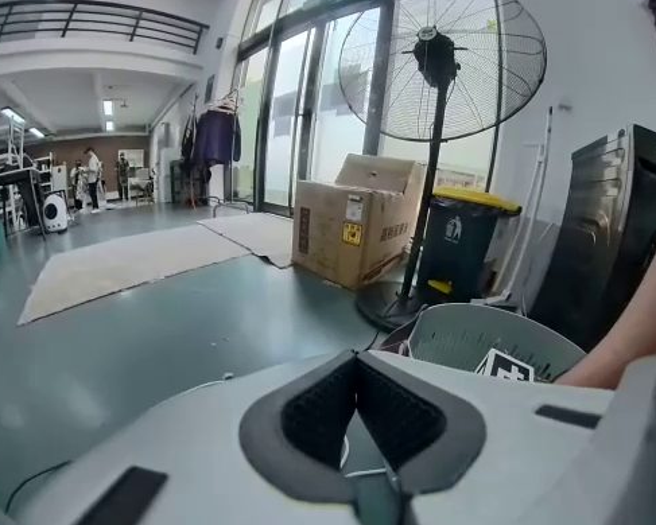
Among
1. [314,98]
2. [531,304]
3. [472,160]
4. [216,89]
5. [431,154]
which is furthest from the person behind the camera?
[216,89]

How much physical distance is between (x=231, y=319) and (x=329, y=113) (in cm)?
195.8

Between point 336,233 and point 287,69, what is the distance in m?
2.40

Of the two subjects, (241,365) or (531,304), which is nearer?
(241,365)

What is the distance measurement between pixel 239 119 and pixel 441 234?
9.424 feet

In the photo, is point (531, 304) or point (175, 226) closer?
point (531, 304)

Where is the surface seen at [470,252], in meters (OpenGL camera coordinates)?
(0.634, 0.040, -0.779)

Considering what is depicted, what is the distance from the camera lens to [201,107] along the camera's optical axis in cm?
259.1

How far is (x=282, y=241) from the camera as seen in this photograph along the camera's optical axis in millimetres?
1503

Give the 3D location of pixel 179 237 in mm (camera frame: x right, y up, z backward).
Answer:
(-1173, 183, -1434)

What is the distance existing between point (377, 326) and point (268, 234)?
1.23 m

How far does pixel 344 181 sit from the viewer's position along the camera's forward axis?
4.037 ft

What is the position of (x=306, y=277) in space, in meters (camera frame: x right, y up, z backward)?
(-0.110, -0.079, -1.036)

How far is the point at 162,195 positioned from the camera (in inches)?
125.72

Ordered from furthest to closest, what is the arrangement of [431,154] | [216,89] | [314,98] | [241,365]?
[216,89] > [314,98] > [431,154] > [241,365]

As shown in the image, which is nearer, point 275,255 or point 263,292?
point 263,292

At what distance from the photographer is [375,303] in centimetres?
80.9

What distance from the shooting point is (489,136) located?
1.01 metres

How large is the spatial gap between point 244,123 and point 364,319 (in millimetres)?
3087

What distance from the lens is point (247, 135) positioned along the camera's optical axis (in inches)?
97.35

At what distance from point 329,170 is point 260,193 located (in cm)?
109.1

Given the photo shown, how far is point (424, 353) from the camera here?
1.159ft

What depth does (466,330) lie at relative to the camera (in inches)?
13.60
